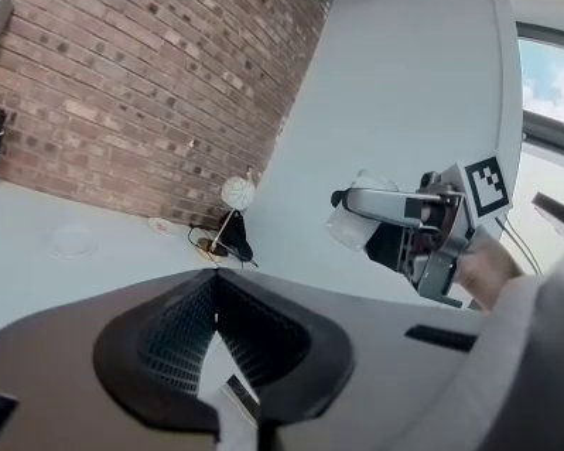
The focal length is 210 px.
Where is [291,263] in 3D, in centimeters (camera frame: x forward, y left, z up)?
(115.8, -5.3, -19.6)

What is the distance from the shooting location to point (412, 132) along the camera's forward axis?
93.8 centimetres

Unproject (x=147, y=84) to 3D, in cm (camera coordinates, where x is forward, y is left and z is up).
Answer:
(55.6, 47.2, 51.0)

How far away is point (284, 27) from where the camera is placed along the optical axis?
88.2 centimetres

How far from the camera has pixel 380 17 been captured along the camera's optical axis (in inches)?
37.41

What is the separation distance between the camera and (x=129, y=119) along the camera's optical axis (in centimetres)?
57.5

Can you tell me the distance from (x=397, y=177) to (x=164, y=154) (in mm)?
1043

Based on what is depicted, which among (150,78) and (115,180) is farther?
(115,180)

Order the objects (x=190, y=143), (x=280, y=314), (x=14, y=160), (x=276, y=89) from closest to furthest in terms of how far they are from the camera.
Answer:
(x=280, y=314) → (x=14, y=160) → (x=190, y=143) → (x=276, y=89)

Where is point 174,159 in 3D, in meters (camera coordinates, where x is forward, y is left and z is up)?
(0.802, 0.454, 0.275)

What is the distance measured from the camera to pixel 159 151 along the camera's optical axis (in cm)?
73.1

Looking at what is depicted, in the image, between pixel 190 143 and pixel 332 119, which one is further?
pixel 332 119

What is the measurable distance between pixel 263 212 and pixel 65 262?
3.285ft

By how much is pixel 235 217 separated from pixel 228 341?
104.8cm

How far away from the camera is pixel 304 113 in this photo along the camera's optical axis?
1176mm

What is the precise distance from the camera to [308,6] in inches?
36.74

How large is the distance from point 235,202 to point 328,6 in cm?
155.2

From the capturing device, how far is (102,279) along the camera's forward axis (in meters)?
0.42

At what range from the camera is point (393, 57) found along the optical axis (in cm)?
94.7

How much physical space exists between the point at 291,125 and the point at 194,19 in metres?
0.80

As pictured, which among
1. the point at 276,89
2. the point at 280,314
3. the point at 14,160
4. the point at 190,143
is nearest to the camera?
the point at 280,314

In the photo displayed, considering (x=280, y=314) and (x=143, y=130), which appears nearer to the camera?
(x=280, y=314)

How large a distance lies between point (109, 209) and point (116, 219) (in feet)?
0.26
